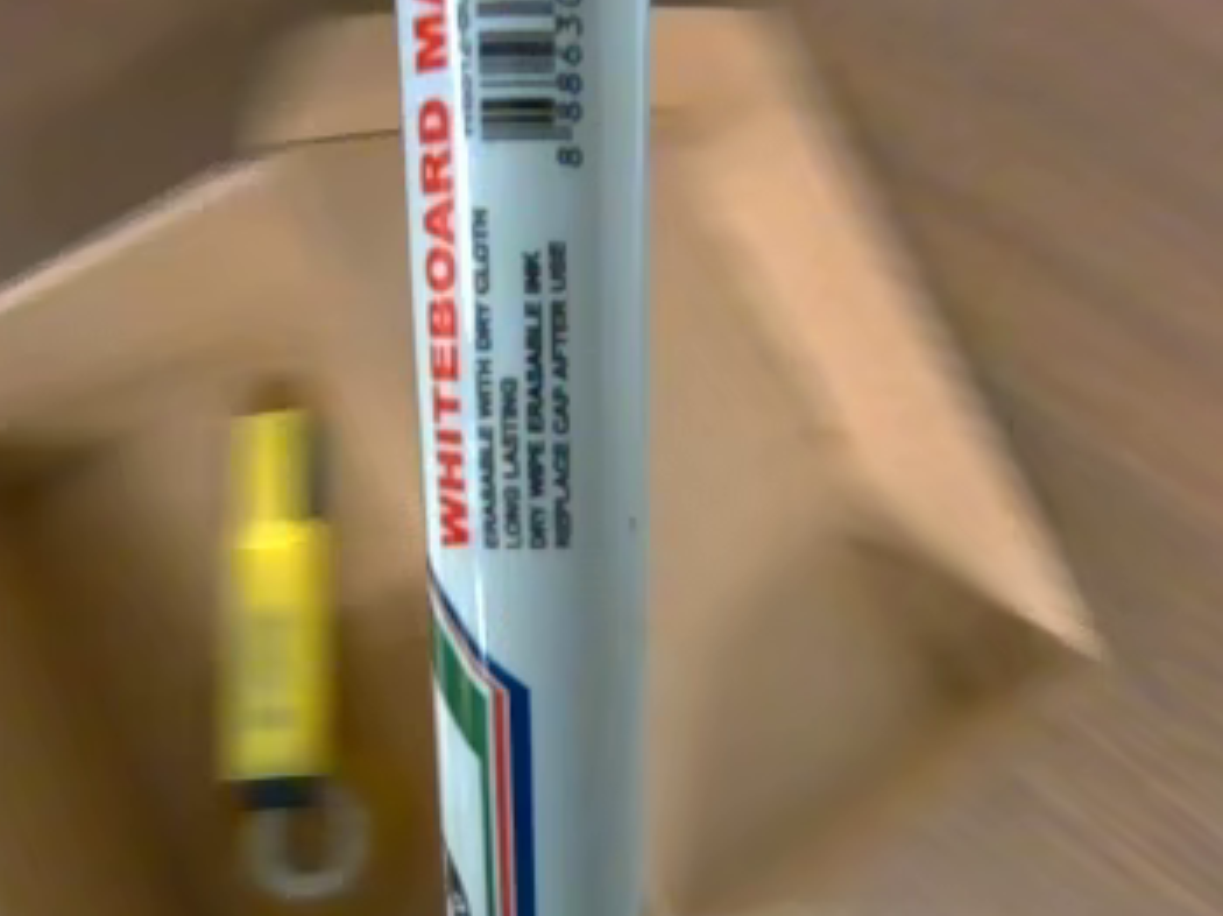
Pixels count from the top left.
the yellow highlighter length (inches): 5.9
gripper opening for the yellow highlighter (inches): 1.2
depth of the yellow highlighter (inches): 13.9
